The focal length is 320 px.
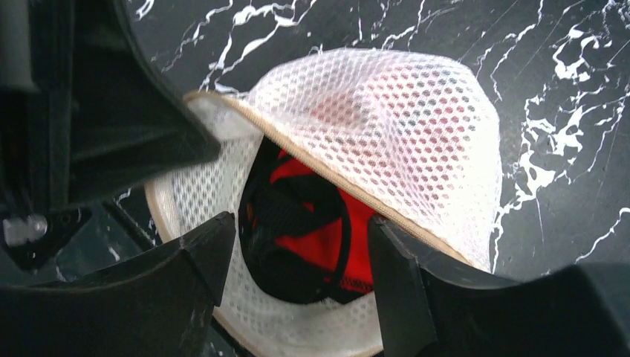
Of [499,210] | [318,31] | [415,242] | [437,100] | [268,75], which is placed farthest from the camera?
[318,31]

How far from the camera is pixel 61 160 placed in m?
0.10

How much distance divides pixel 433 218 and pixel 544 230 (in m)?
0.14

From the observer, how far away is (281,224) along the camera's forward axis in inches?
6.94

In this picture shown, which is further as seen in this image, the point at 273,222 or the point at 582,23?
the point at 582,23

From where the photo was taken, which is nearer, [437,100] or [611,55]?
[437,100]

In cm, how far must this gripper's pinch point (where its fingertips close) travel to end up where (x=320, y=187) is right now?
3.1

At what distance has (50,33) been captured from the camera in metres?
0.08

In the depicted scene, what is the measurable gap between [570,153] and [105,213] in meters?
0.36

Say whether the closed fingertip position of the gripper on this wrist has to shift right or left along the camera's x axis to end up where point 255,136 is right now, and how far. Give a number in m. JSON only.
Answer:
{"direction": "left", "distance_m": 0.023}

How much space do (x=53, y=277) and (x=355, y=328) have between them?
0.26 meters

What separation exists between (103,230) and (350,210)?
215 millimetres

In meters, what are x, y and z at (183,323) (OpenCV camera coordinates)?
(-0.038, 0.040, 0.091)

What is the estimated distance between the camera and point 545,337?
0.04m

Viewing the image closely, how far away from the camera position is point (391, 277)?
4.03 inches

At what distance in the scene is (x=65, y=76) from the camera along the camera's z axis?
89mm

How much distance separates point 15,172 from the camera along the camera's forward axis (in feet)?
0.34

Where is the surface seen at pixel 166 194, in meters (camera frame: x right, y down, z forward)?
(-0.078, 0.007, 0.166)

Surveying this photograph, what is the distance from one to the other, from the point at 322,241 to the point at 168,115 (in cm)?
10.0

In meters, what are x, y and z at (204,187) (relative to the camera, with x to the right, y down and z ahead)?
(-0.060, 0.003, 0.173)

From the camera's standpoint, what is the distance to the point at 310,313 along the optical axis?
0.18m

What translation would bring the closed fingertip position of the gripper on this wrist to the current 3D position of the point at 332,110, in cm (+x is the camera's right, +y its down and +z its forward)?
(1.6, -5.2, 0.4)

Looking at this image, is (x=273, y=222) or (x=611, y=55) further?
(x=611, y=55)

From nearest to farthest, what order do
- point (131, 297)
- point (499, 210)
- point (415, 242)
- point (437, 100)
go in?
1. point (131, 297)
2. point (415, 242)
3. point (437, 100)
4. point (499, 210)

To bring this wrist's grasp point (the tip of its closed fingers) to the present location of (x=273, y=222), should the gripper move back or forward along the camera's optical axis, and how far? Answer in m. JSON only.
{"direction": "forward", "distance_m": 0.027}

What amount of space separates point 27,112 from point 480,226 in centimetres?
18.1

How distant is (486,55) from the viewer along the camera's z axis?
244mm
